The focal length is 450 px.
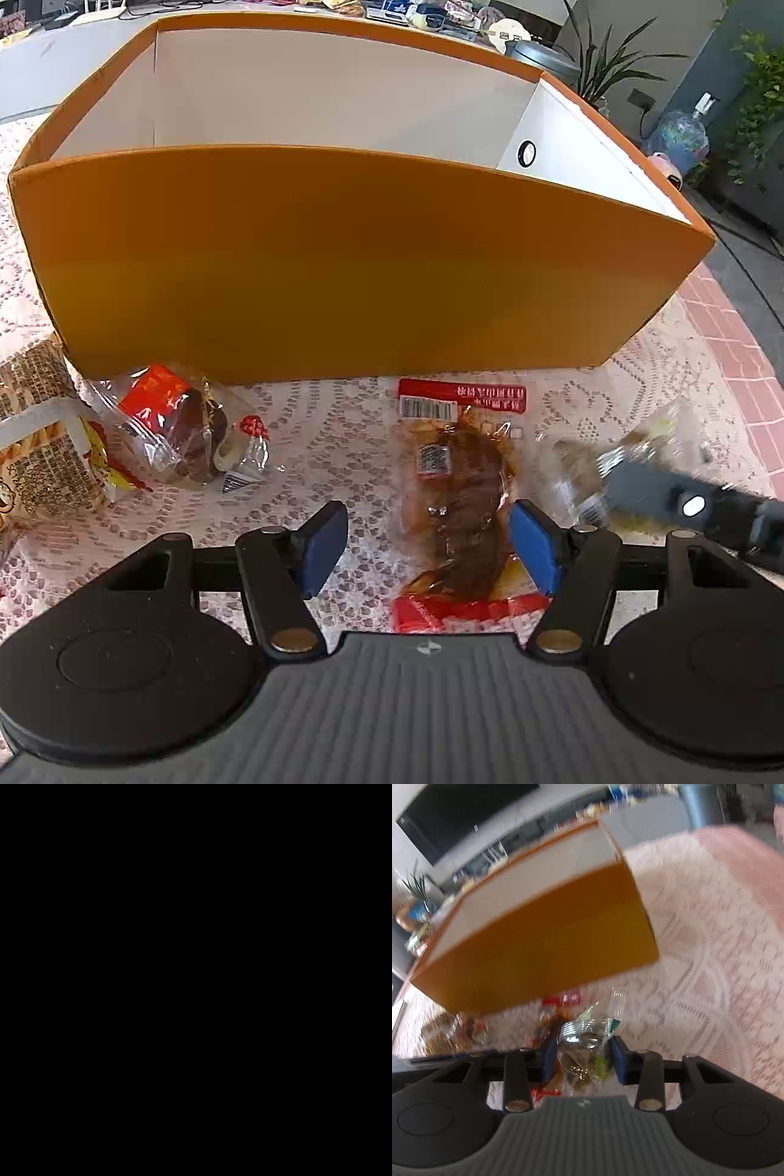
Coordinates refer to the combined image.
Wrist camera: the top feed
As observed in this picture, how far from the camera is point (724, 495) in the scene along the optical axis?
0.108 meters

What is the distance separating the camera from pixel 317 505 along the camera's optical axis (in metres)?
0.176

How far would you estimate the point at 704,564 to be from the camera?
7.2 centimetres

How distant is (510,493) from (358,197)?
136mm

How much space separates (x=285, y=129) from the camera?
0.283 m

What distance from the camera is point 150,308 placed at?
14.1 centimetres

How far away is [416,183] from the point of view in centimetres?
12.4

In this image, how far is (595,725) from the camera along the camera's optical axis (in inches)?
1.65

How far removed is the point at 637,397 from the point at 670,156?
2.173 meters

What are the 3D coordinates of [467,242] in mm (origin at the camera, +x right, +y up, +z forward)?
(26, 53, 150)

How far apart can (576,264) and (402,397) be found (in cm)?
10.0

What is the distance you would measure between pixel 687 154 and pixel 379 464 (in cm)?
233.0

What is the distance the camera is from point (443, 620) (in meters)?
0.154

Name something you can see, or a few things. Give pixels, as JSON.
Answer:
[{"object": "white band", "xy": [18, 426]}, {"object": "packet", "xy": [626, 445]}]

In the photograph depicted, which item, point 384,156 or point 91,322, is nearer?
point 384,156

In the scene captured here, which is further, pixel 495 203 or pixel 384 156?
pixel 495 203

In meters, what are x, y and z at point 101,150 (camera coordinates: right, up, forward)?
(-0.137, 0.112, 0.154)

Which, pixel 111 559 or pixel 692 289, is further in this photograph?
pixel 692 289
